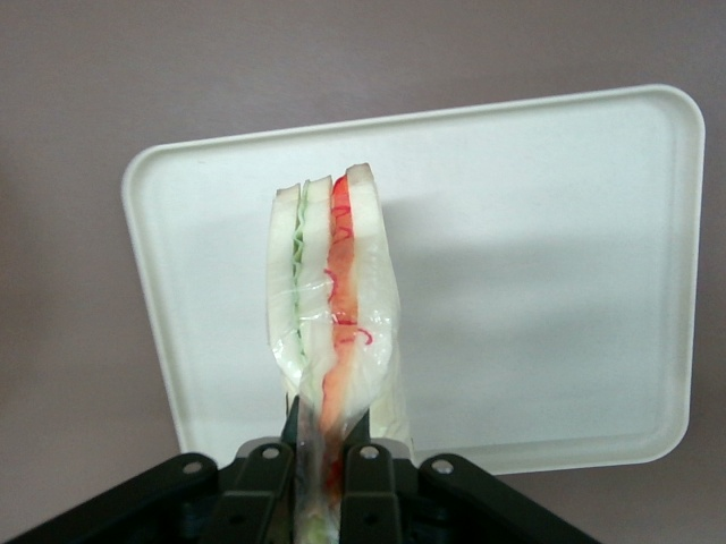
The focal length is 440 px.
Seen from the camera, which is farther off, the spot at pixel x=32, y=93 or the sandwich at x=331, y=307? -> The spot at pixel x=32, y=93.
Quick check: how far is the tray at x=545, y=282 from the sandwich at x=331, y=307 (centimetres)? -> 20.7 centimetres.
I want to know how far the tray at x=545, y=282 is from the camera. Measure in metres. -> 0.310 metres.
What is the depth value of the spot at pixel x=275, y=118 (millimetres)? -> 294 millimetres.
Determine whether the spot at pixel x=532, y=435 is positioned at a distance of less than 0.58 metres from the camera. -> Yes.
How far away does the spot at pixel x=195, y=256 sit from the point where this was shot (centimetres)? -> 31.5 centimetres.
